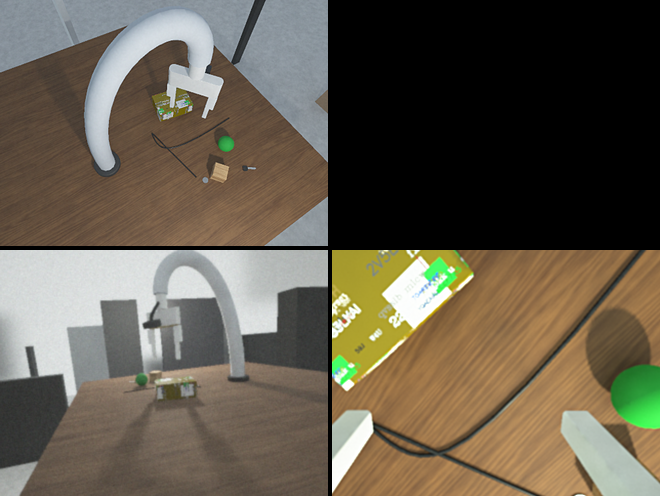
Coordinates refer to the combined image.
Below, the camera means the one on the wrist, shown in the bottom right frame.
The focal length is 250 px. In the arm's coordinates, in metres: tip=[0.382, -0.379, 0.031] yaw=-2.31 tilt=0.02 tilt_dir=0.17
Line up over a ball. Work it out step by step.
Ball: pixel (648, 396)
Going straight down, the gripper lands at: (468, 361)
Gap right in the picture ~ 0.147 m
Gap up in the picture ~ -0.014 m
Picture right, in the arm's axes = (cos(yaw), sin(yaw)) = (cos(-2.31), sin(-2.31)) = (-0.674, -0.739)
Picture up, in the arm's axes = (-sin(yaw), cos(yaw)) = (0.739, -0.674)
Move = gap right * picture right + gap up * picture up = 0.147 * (-0.674, -0.739) + (-0.014) * (0.739, -0.674) = (-0.109, -0.099) m
New position = tip + move = (0.382, -0.379) + (-0.109, -0.099) = (0.273, -0.478) m
Length of the move = sqrt((-0.109)**2 + (-0.099)**2) = 0.147 m
Lined up before moving (within 0.02 m)? 0.147 >= 0.02, so no
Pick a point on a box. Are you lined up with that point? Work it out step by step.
Box: pixel (364, 279)
Going straight down, the gripper lands at: (468, 361)
Gap right in the picture ~ -0.073 m
Gap up in the picture ~ 0.076 m
Picture right, in the arm's axes = (cos(yaw), sin(yaw)) = (cos(-2.31), sin(-2.31)) = (-0.674, -0.739)
Picture up, in the arm's axes = (-sin(yaw), cos(yaw)) = (0.739, -0.674)
Move = gap right * picture right + gap up * picture up = -0.073 * (-0.674, -0.739) + 0.076 * (0.739, -0.674) = (0.105, 0.003) m
New position = tip + move = (0.382, -0.379) + (0.105, 0.003) = (0.487, -0.376) m
Length of the move = sqrt(0.105**2 + 0.003**2) = 0.105 m
Lined up (within 0.02 m)? 0.105 >= 0.02, so no
